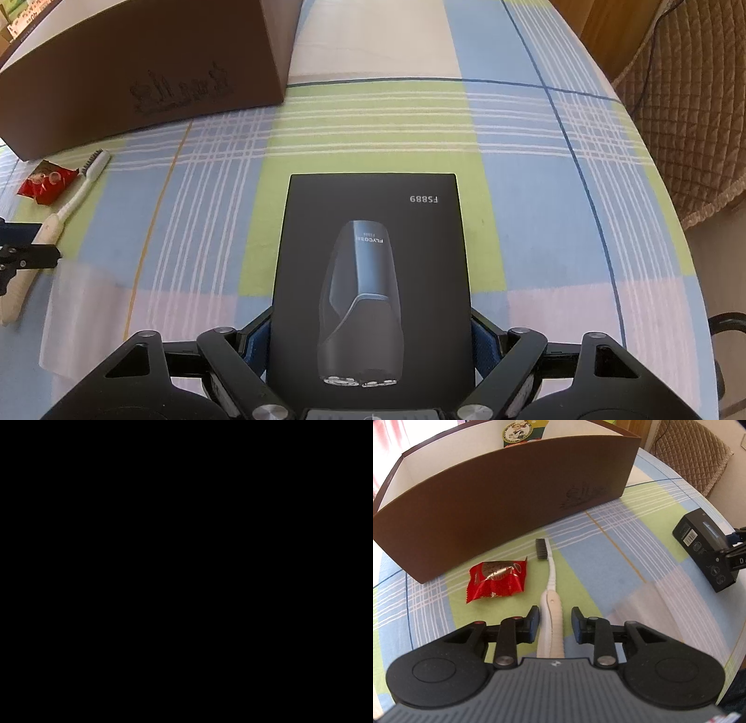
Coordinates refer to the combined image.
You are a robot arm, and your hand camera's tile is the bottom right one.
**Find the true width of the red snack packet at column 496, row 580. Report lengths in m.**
roughly 0.036m

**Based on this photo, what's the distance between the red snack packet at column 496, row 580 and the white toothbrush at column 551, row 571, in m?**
Just about 0.060m.

